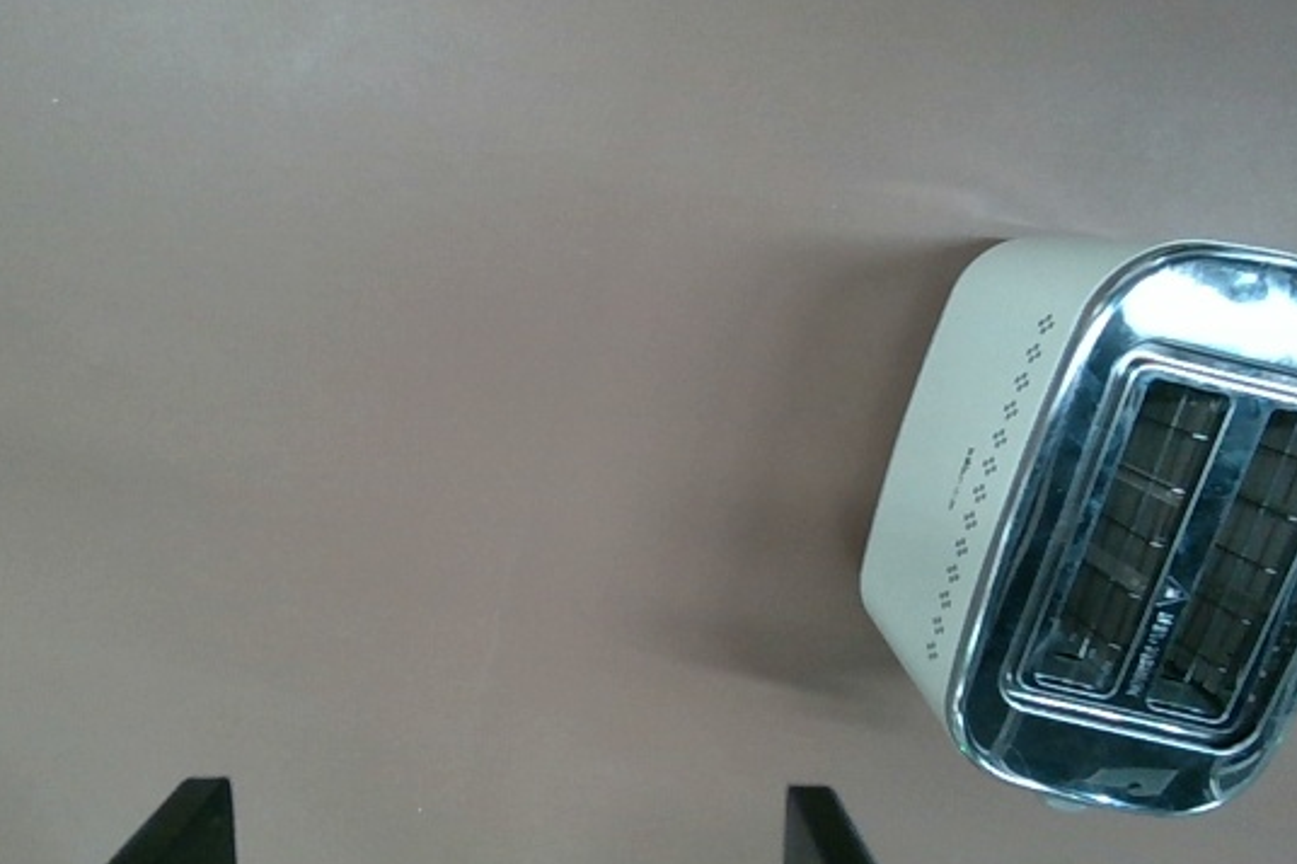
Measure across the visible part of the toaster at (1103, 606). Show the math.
Actual span ≈ 25.1 cm
Edge pixels: (1097, 805), (1114, 244)
Apparent span = √((1114 - 1097)² + (805 - 244)²) = 561 px
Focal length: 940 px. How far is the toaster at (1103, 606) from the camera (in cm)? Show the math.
Distance from the camera = focal length · actual span / apparent span = 940 · 25.1 / 561 = 42.1 cm
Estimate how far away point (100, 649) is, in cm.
61.2
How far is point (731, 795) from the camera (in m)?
0.625
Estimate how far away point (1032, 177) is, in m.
0.526
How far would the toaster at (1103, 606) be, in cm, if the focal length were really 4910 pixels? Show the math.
Distance from the camera = focal length · actual span / apparent span = 4910 · 25.1 / 561 = 219.7 cm
